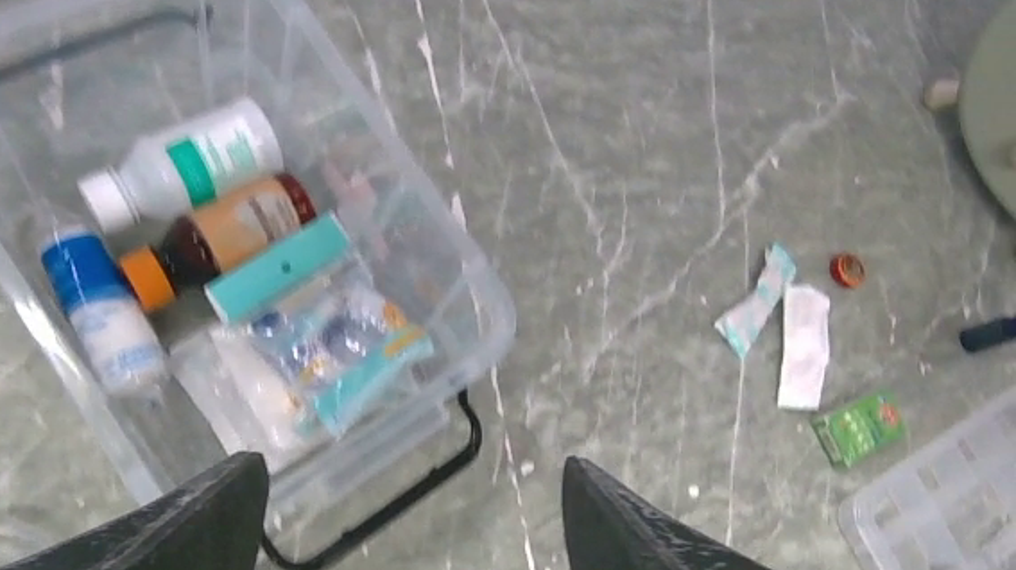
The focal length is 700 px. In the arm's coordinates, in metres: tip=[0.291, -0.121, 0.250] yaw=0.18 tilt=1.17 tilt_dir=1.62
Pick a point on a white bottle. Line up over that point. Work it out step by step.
White bottle: pixel (178, 167)
Where the gripper would land: (340, 531)
Gap right in the picture: about -0.086 m
Gap up in the picture: about 0.179 m
Picture right, in the arm's axes = (cos(yaw), sin(yaw)) = (cos(0.18), sin(0.18)) = (0.984, 0.179)
Picture up, in the arm's axes = (-sin(yaw), cos(yaw)) = (-0.179, 0.984)
Move = gap right * picture right + gap up * picture up = -0.086 * (0.984, 0.179) + 0.179 * (-0.179, 0.984) = (-0.117, 0.161) m
New position = tip + move = (0.291, -0.121) + (-0.117, 0.161) = (0.174, 0.040) m
Distance to move = sqrt((-0.117)^2 + 0.161^2) = 0.199 m
Already lined up (within 0.02 m)? 0.199 >= 0.02, so no
